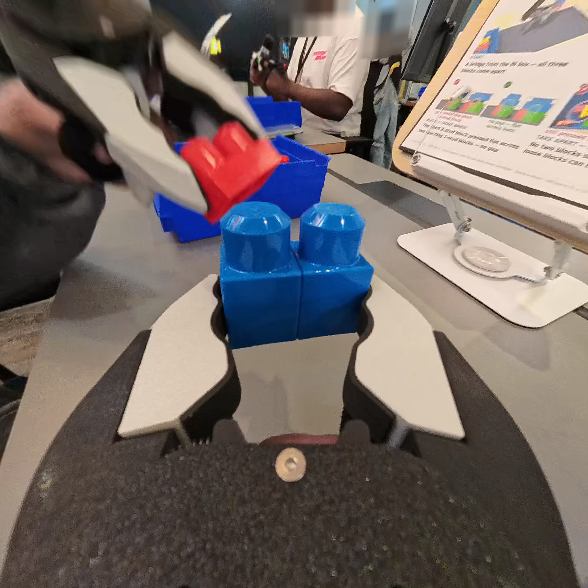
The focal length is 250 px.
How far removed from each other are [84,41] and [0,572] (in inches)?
11.55

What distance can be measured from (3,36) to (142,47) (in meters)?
0.07

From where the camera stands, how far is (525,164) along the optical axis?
242 mm

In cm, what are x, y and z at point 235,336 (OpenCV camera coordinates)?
(-2.6, 1.9, 10.9)

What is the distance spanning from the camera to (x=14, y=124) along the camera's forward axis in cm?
16.5

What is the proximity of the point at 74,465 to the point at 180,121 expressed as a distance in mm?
216

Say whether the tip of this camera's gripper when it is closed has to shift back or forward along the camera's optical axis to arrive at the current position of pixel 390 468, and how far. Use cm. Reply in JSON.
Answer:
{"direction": "back", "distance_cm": 9.5}

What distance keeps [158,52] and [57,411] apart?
0.923ft

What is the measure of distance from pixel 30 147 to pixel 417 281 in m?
0.41

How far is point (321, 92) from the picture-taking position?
1.07 metres

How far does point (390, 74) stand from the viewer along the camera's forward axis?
1162 mm

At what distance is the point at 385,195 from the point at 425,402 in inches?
23.96

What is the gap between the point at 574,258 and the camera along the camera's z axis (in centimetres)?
39.6

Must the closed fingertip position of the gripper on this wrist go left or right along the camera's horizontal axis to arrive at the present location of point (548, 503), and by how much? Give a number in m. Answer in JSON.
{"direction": "right", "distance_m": 0.050}

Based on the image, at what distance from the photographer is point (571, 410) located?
0.22 metres

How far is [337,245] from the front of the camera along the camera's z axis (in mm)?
96

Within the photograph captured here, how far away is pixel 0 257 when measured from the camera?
0.24m

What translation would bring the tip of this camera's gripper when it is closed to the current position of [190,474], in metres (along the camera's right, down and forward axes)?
(-0.019, 0.044, -0.096)

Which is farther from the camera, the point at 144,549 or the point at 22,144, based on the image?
the point at 22,144

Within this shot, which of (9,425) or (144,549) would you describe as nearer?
(144,549)

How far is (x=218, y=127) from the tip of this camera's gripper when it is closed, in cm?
12.8

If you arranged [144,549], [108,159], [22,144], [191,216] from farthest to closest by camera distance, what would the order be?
[191,216]
[22,144]
[108,159]
[144,549]

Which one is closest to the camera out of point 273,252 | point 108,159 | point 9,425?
point 273,252

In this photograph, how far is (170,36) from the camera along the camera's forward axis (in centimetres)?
16.0

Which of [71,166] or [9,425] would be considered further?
[9,425]

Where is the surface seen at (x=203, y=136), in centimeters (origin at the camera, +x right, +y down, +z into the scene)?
(-7.0, -12.2, 19.1)

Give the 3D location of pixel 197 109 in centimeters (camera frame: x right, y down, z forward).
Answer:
(-6.9, -13.1, 17.5)
